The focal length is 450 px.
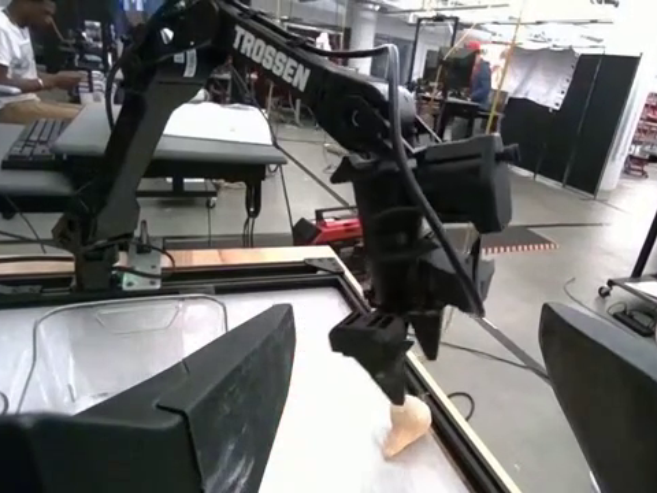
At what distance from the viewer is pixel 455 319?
2.674 metres

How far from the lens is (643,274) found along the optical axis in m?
3.315

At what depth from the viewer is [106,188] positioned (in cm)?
60.5

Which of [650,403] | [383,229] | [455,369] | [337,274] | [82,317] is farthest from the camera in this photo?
[455,369]

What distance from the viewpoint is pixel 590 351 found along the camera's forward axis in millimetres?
80

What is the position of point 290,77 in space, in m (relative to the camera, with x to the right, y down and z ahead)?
(-0.033, -0.153, 0.410)

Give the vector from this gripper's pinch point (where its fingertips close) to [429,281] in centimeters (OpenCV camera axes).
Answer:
(6.9, 1.2, 28.5)

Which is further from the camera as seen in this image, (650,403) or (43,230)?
(43,230)

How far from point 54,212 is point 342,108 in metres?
0.811

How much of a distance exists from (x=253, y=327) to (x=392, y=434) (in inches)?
17.29

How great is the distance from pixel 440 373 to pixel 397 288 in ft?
6.341

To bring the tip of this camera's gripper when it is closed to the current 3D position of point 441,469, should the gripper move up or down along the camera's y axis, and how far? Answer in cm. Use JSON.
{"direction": "down", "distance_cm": 21.6}

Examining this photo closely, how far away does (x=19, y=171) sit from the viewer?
39.76 inches

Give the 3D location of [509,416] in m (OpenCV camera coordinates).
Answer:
(0.811, 0.762, 1.914)

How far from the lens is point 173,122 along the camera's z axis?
1.258m

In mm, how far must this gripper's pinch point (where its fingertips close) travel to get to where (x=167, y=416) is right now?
63

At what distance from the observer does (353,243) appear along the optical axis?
2.662m

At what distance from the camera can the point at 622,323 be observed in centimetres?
276.2

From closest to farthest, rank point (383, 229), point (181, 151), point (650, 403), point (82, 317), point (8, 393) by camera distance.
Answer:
point (650, 403), point (383, 229), point (8, 393), point (82, 317), point (181, 151)

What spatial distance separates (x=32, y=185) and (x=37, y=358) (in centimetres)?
51.5

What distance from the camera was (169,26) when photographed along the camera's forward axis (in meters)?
0.473

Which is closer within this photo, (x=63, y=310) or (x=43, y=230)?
(x=63, y=310)

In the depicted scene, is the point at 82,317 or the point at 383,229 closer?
the point at 383,229

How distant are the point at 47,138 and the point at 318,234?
57.44 inches

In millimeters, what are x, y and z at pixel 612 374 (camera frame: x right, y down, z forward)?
(50, 23, 74)

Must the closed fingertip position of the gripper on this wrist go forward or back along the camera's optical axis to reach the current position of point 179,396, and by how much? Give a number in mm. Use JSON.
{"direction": "back", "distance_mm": 41}

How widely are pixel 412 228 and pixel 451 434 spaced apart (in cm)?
25.8
